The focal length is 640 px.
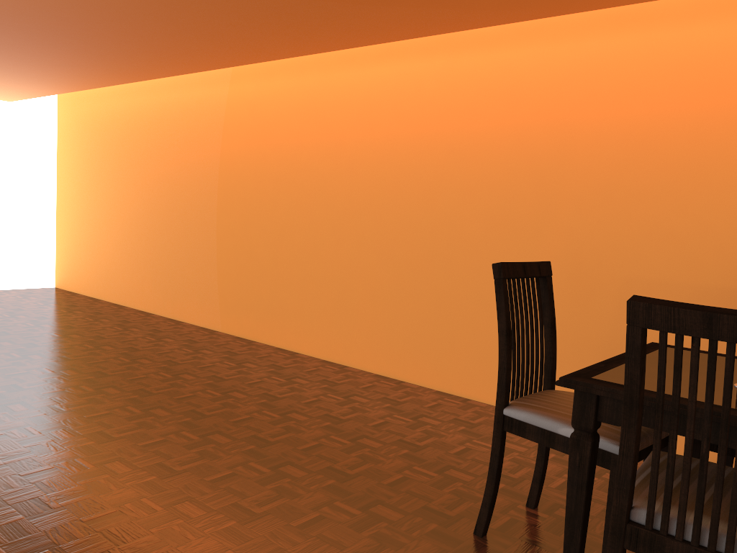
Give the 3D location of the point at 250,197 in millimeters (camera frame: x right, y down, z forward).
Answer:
(-802, -534, 4324)

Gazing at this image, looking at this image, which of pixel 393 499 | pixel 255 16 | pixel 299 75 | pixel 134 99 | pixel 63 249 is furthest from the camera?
pixel 63 249

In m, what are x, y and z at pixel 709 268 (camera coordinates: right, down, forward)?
(1.35, -0.03, 2.53)

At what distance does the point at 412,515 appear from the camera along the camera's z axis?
77.2 inches

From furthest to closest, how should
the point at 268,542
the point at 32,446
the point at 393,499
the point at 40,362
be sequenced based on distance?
the point at 40,362
the point at 32,446
the point at 393,499
the point at 268,542

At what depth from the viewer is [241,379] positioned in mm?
3381

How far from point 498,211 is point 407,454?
4.26 ft

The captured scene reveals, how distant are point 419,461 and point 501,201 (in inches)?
53.4

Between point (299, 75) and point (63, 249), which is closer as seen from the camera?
point (299, 75)

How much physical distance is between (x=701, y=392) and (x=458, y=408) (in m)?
1.78

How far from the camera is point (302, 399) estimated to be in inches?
121

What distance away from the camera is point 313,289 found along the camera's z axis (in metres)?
3.97

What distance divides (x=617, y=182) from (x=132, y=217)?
156 inches

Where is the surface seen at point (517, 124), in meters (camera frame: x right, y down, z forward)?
(0.71, -0.72, 3.04)

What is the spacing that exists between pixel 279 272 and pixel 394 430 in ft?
5.68

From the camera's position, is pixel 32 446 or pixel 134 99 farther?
pixel 134 99

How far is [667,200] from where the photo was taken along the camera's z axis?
2625 millimetres

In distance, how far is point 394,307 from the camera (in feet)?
11.7

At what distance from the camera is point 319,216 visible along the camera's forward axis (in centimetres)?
391

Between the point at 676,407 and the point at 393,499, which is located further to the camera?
the point at 393,499

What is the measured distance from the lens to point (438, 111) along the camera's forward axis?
332 cm

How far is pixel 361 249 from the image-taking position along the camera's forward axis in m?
3.70

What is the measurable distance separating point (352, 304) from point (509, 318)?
2017 mm
